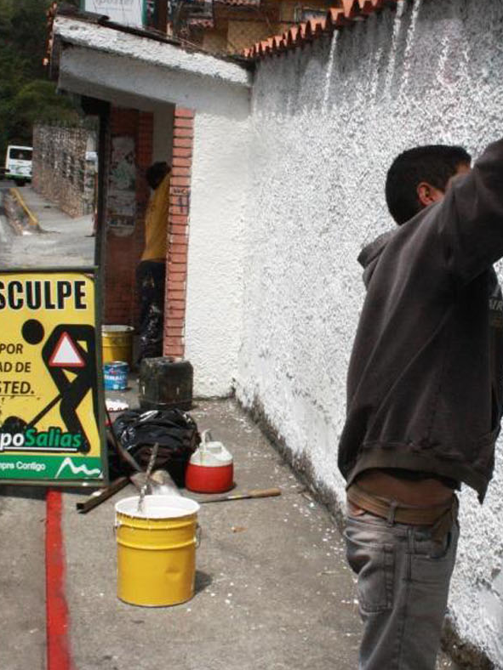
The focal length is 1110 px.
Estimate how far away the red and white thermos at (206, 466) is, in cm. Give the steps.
Edges: (207, 430), (207, 494)
Physical span across the view ≈ 39.4 cm
Span in the image = 494 - 430 = 64 px
Depth = focal length × physical span / span in the image = 1110 × 39.4 / 64 = 683.3 cm
